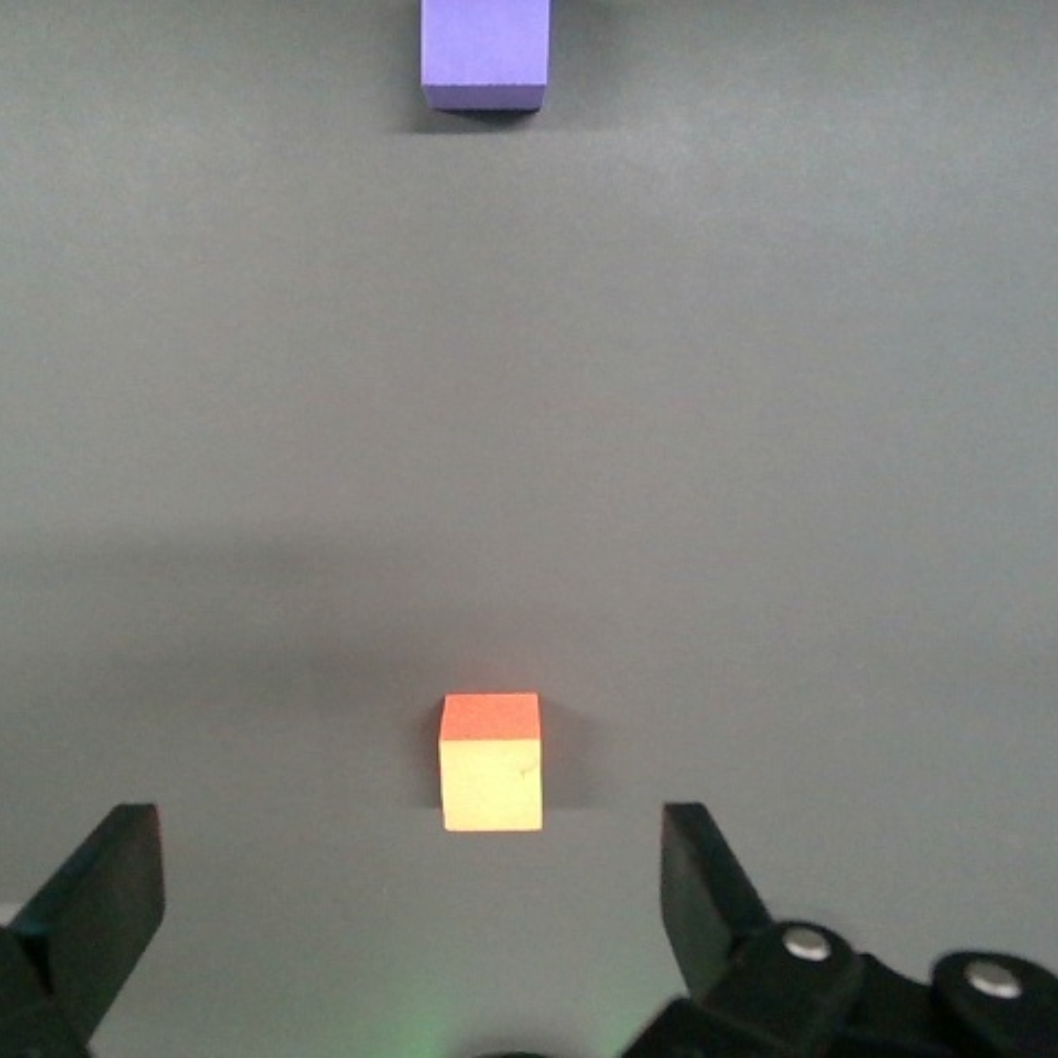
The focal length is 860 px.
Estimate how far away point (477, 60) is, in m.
0.407
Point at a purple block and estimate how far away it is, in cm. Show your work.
Location: (481, 45)
Endpoints: (422, 55), (547, 55)
Span in the image = 547 − 422 = 125 px
Actual span ≈ 6.0 cm
Distance = focal length × actual span / span in the image = 860 × 6.0 / 125 = 41.3 cm
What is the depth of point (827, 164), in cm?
46.3
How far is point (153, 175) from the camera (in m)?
0.486
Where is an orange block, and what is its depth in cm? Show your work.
Location: (492, 732)
Endpoints: (490, 695), (490, 829)
Span in the image = 829 − 695 = 134 px
Actual span ≈ 8.2 cm
Distance = focal length × actual span / span in the image = 860 × 8.2 / 134 = 52.6 cm
